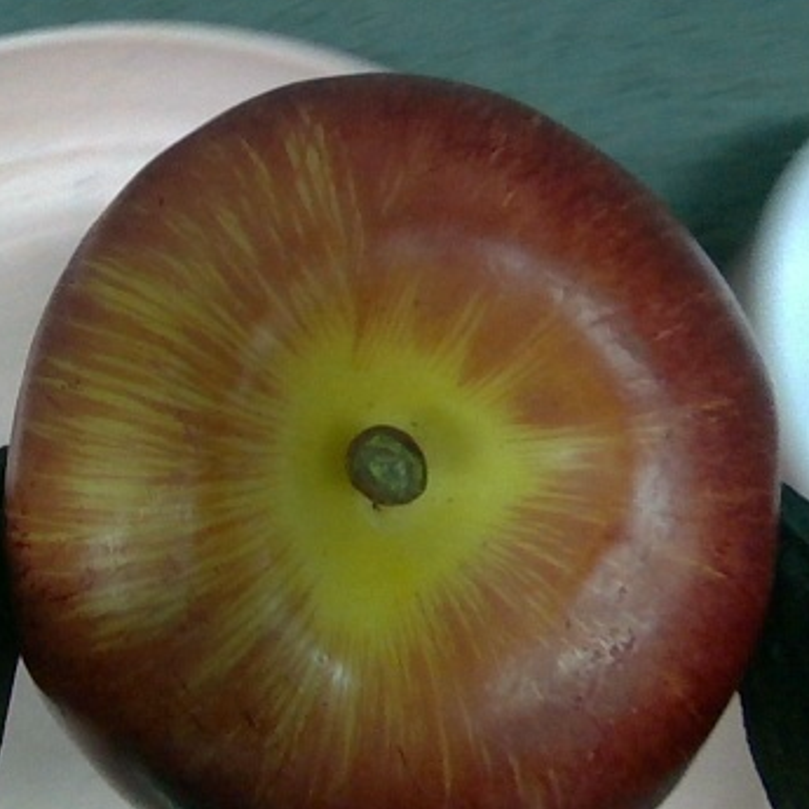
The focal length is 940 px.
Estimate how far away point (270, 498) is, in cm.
7.6
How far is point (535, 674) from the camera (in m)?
0.074
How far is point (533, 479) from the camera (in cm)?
7.6
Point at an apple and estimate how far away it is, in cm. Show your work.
Location: (395, 467)
Edges: (10, 468), (774, 468)
Span in the image = 774 - 10 = 764 px
True span ~ 6.6 cm
Depth = focal length * true span / span in the image = 940 * 6.6 / 764 = 8.1 cm
